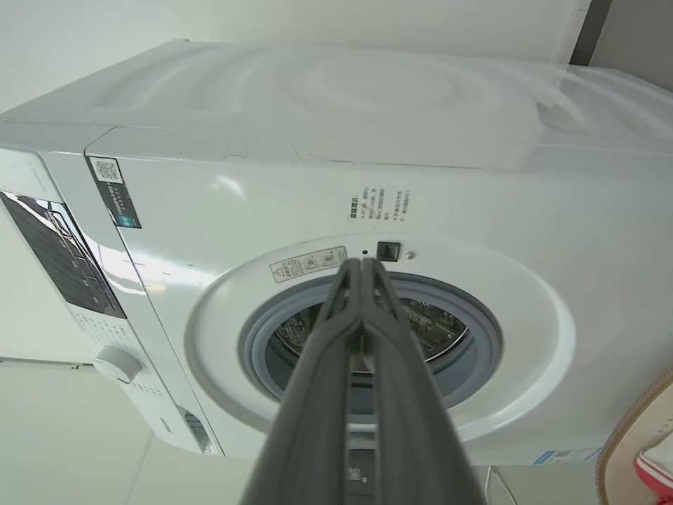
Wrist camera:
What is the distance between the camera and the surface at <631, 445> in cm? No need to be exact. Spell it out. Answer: forty-three centimetres
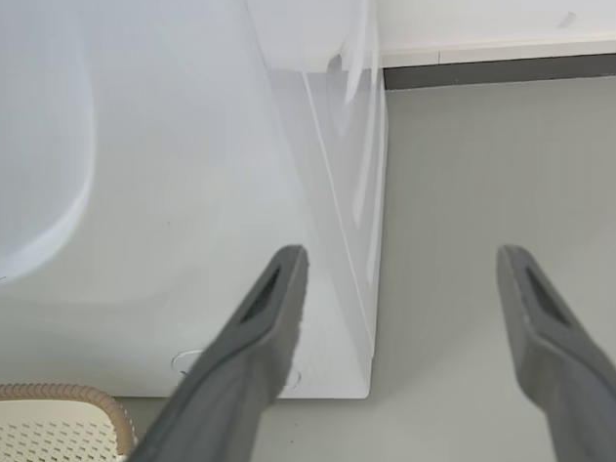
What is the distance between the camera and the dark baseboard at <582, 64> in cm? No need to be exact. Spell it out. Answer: seventy-six centimetres
